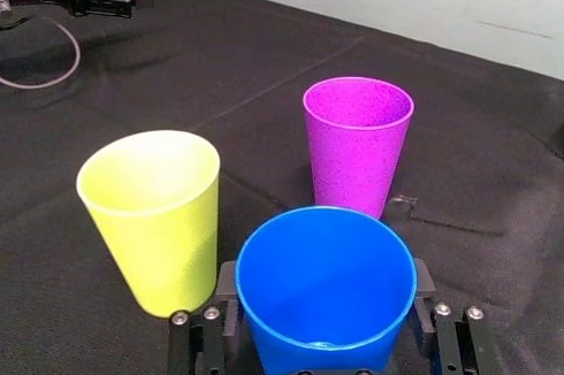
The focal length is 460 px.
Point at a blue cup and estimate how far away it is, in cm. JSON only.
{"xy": [327, 280], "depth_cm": 19.0}
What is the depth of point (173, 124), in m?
0.399
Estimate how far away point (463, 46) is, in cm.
79.6
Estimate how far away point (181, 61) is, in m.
0.512
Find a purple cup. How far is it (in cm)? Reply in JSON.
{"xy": [357, 116], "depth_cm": 30.5}
